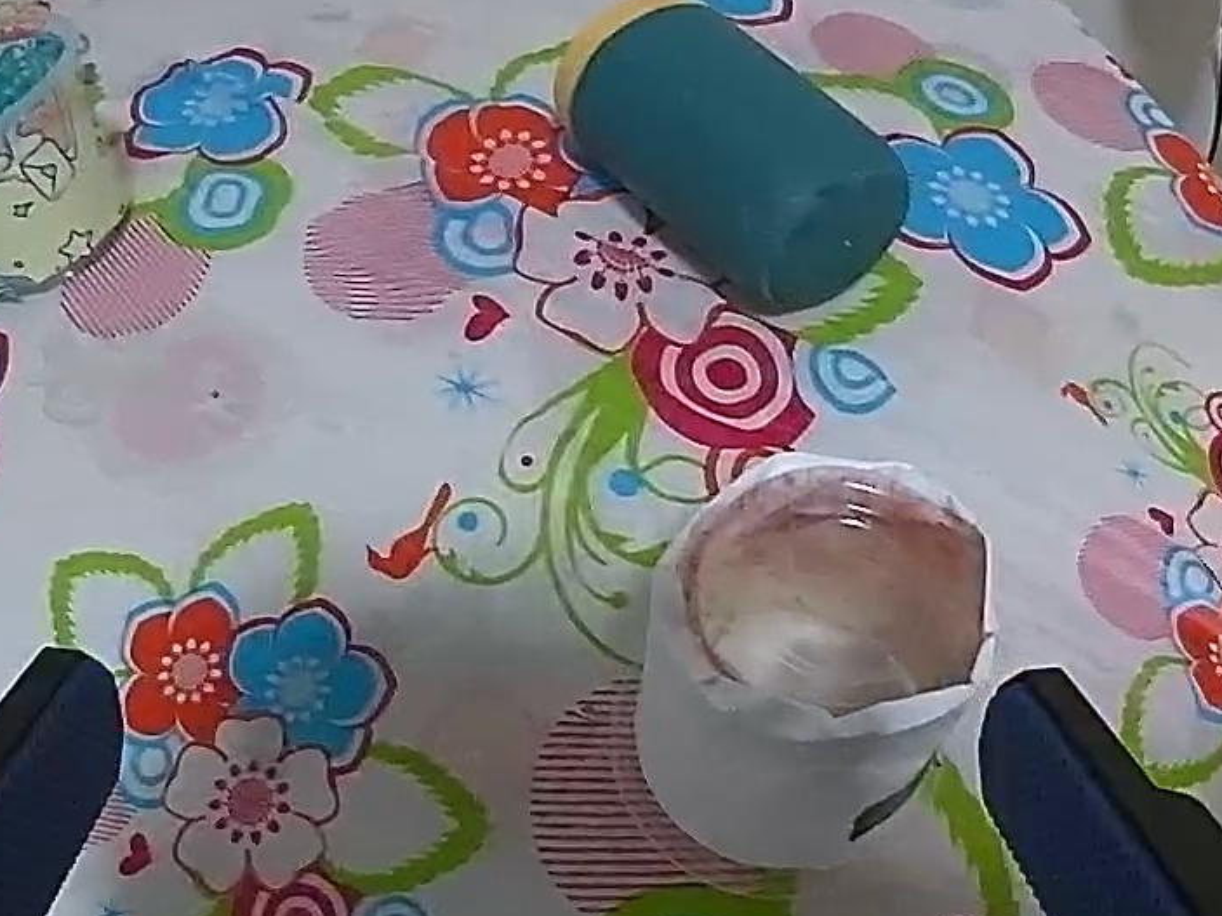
Query: Which appears later when sweeping across the photo from left to right, the patterned cup or the teal cylinder located at (732, 157)?
Result: the teal cylinder
Query: Tap the teal cylinder located at (732, 157) on its side nearest the patterned cup. Does it scoot left or right as the camera sees it?
Result: right
